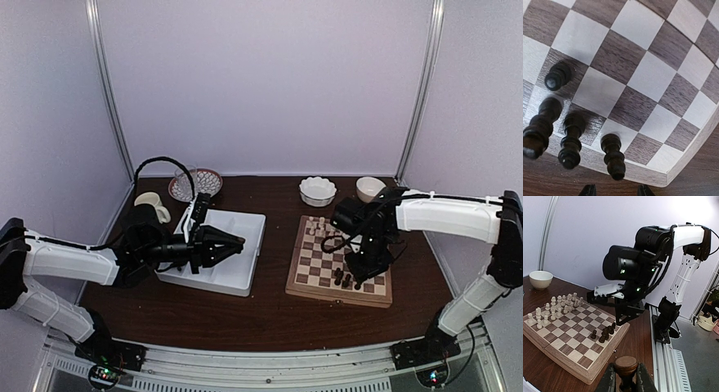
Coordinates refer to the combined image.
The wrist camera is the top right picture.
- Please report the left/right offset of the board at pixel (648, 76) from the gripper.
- Right 24 millimetres
